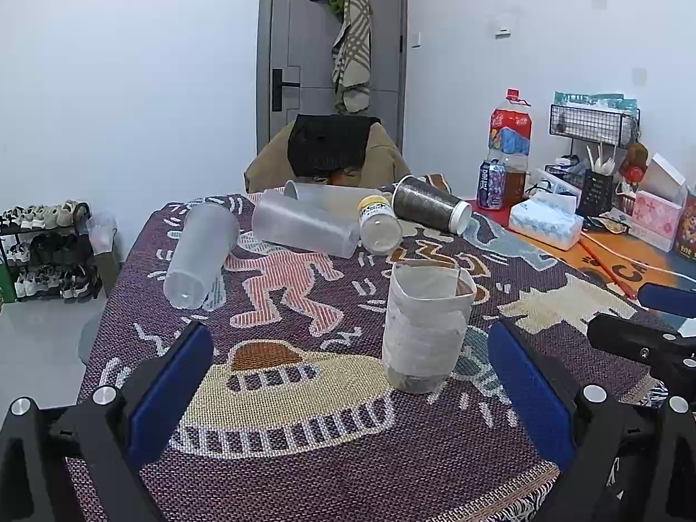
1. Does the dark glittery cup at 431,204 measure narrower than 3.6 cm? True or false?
False
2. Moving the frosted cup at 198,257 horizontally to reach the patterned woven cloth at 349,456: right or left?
Right
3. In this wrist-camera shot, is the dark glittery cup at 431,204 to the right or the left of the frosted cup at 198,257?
Right
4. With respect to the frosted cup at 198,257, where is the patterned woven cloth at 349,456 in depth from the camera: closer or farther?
Closer
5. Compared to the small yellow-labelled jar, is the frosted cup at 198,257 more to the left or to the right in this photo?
Left
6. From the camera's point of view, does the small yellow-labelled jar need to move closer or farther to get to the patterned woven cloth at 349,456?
Closer
